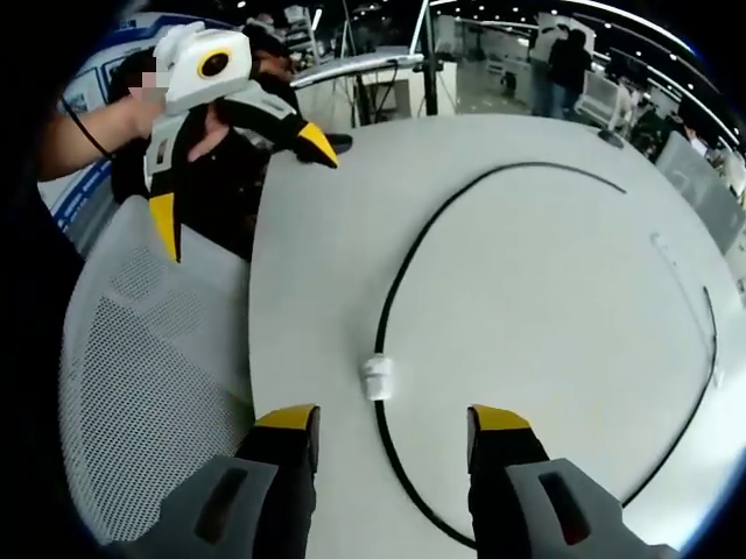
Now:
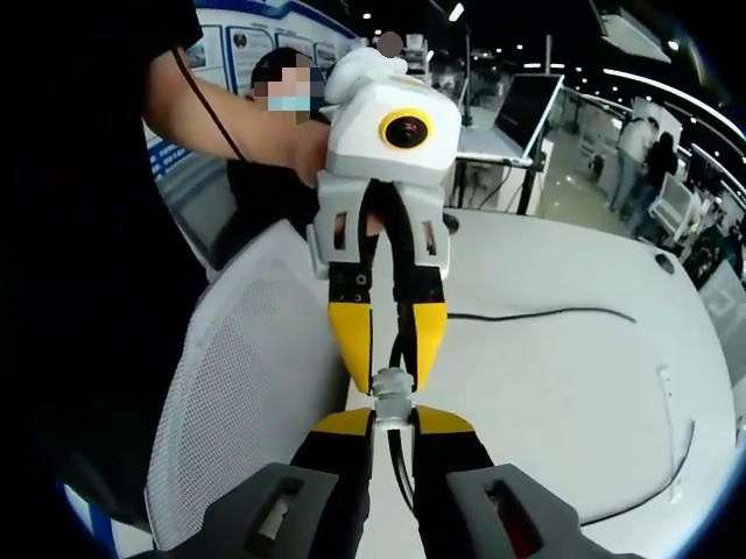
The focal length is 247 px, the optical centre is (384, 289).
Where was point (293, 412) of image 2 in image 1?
[201, 429]
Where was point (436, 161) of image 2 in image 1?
moved
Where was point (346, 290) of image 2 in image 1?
moved
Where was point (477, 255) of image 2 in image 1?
[383, 162]
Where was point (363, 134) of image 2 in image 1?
moved
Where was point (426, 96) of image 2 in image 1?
moved
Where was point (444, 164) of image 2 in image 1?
moved
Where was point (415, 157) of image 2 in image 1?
moved
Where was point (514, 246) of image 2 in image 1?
[428, 142]
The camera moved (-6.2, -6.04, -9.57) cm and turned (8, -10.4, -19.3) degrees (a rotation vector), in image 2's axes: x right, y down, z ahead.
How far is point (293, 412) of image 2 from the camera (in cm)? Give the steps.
In image 1: (201, 429)
Lens distortion: too large to triangulate
Estimated depth ~ 26.2 cm
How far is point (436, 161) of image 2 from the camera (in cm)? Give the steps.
In image 1: it moved, so can't triangulate
Estimated depth ~ 13.0 cm
